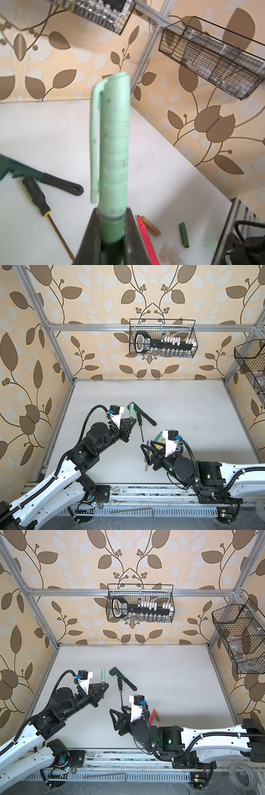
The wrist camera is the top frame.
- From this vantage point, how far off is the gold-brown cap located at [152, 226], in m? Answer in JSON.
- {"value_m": 0.389}
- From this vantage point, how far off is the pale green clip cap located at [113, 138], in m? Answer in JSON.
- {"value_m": 0.058}
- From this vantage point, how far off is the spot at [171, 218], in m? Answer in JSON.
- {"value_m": 0.450}
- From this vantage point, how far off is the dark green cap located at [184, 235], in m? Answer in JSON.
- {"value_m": 0.419}
